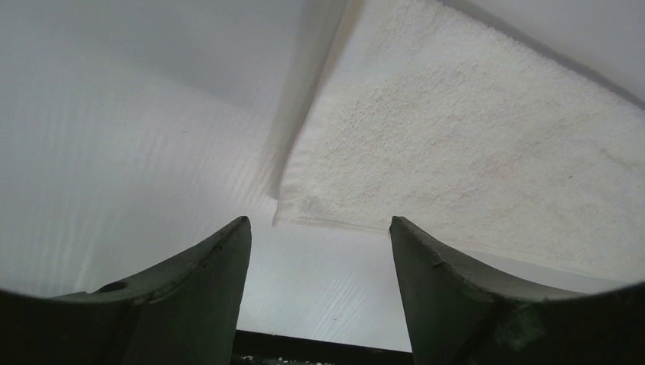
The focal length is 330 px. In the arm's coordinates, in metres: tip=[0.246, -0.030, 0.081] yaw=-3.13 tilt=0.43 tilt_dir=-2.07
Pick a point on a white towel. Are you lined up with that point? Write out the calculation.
White towel: pixel (462, 137)
Going straight down, the gripper lands at: (297, 159)
Error right in the picture ≈ 0.117 m
Error up in the picture ≈ 0.005 m
Picture right, in the arm's axes = (cos(yaw), sin(yaw)) = (cos(-3.13), sin(-3.13)) = (-1.000, -0.012)
Picture up, in the arm's axes = (-sin(yaw), cos(yaw)) = (0.012, -1.000)
Move = error right × picture right + error up × picture up = 0.117 × (-1.000, -0.012) + 0.005 × (0.012, -1.000) = (-0.117, -0.006) m
Goal = tip + move = (0.246, -0.030) + (-0.117, -0.006) = (0.129, -0.036) m
Distance to move = √((-0.117)² + (-0.006)²) = 0.117 m
Lined up (within 0.02 m)? 0.117 ≥ 0.02, so no
